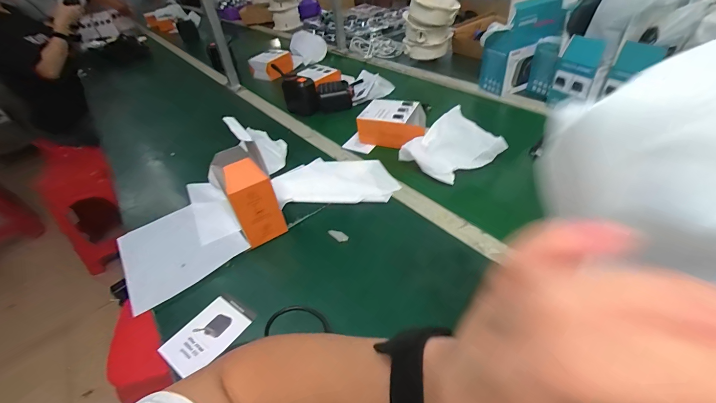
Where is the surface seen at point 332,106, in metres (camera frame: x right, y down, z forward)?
(-0.070, -0.259, 0.876)

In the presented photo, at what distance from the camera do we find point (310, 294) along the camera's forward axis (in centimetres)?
54.8

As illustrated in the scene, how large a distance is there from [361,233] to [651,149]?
467 millimetres

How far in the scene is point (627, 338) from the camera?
0.069 metres

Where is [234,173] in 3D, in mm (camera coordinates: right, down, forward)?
(-171, -38, 446)

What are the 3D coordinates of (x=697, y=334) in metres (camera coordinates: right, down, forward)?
(0.069, 0.027, 0.066)

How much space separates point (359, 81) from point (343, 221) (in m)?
0.552

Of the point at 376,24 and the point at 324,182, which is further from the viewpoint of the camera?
the point at 376,24

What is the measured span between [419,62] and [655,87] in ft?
3.615

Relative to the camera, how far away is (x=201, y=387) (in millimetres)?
262

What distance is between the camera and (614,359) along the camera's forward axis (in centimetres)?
6.9

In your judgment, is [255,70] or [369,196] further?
[255,70]

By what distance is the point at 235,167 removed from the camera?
0.444 metres

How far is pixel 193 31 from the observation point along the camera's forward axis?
1.703 metres

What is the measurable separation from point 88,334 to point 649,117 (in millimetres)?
2014

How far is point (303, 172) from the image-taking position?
2.141 ft

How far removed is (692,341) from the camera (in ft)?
0.216

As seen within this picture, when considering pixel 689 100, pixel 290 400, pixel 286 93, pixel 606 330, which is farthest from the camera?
pixel 286 93

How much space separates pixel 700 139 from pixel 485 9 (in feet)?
7.527

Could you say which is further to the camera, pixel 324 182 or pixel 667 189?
pixel 324 182

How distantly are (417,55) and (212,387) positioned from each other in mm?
1059

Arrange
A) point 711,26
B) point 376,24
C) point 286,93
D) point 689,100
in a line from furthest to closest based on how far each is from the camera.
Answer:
point 376,24
point 286,93
point 711,26
point 689,100

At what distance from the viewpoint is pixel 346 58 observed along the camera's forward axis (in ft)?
3.864
